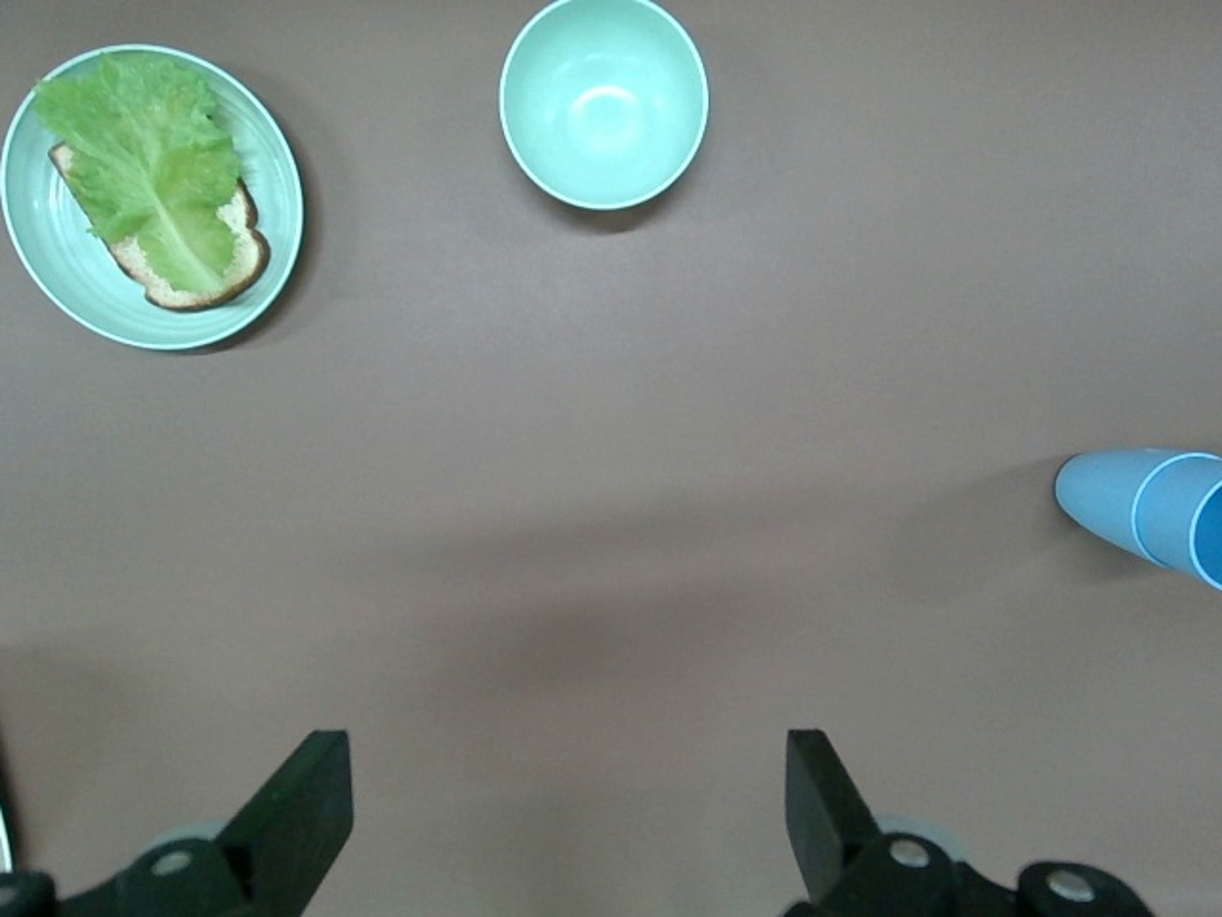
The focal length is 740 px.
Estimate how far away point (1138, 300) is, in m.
0.561
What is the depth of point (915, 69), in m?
0.530
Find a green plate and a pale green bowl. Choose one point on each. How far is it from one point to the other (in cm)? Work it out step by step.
Green plate: at (41, 241), depth ≈ 51.2 cm
Pale green bowl: at (602, 102), depth ≈ 51.6 cm
Difference in the image plane ≈ 40.4 cm
Depth difference = 51.6 - 51.2 = 0.4 cm
Distance = √(difference in the image plane² + depth difference²) = √(40.4² + 0.4²) = 40.4 cm
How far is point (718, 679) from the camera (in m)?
0.596
